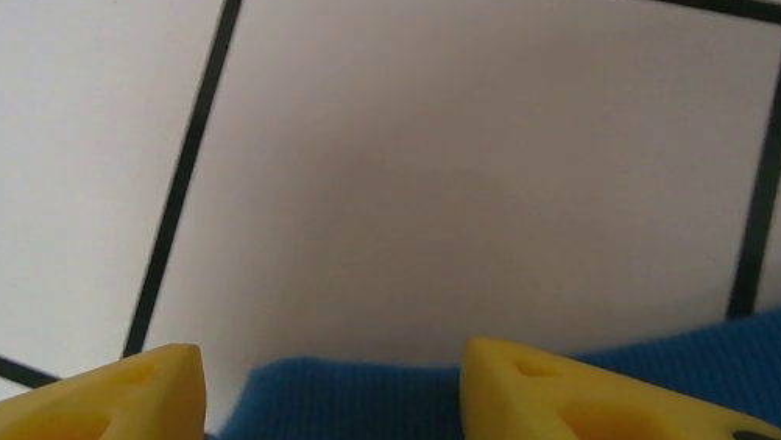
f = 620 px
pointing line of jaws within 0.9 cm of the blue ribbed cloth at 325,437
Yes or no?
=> no
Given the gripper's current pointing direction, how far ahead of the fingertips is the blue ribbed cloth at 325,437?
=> 0.2 in more.
